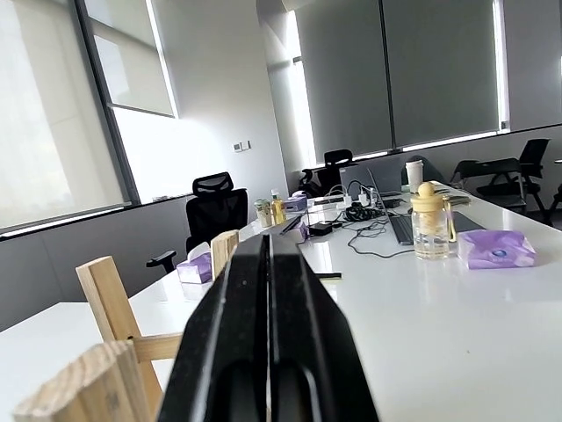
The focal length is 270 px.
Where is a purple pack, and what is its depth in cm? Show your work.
Location: (485, 250)
Opposite edges: (496, 230), (496, 267)
Size in pixels = 267 - 230 = 37 px
True size ≈ 8.2 cm
Distance = focal length * true size / size in pixels = 270 * 8.2 / 37 = 59.8 cm
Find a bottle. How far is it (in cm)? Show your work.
Location: (432, 217)
Opposite edges: (429, 183), (436, 258)
Size in pixels = sqrt((436 - 429)^2 + (258 - 183)^2) = 75 px
True size ≈ 18.7 cm
Distance = focal length * true size / size in pixels = 270 * 18.7 / 75 = 67.3 cm
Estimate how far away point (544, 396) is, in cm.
28.0
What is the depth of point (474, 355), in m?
0.355
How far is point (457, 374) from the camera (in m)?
0.333
